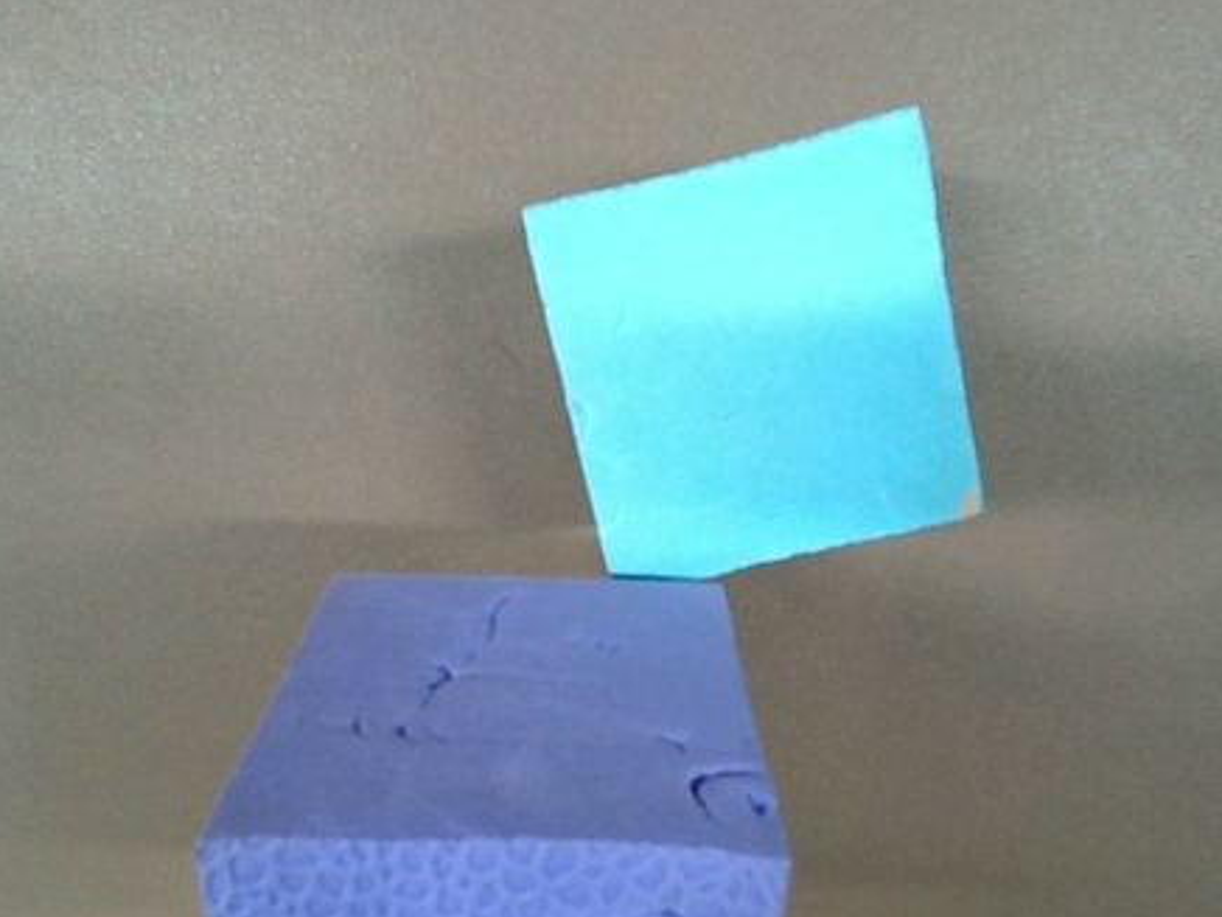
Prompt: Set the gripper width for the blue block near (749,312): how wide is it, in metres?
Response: Close to 0.057 meters.

